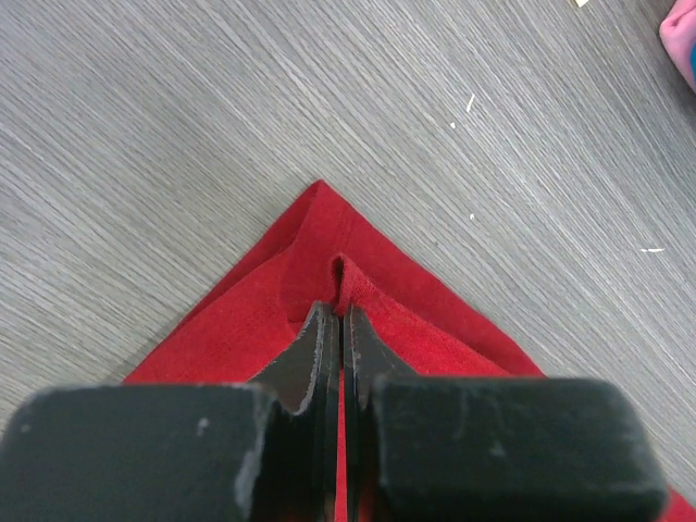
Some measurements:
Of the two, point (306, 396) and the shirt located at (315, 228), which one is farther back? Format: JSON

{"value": "shirt located at (315, 228)"}

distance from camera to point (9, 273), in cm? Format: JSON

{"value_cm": 19.2}

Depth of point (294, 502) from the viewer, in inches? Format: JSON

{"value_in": 2.4}

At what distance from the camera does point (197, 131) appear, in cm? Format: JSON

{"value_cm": 20.8}

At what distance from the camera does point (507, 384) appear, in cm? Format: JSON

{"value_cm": 3.5}

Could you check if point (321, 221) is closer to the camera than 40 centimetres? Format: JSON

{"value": true}

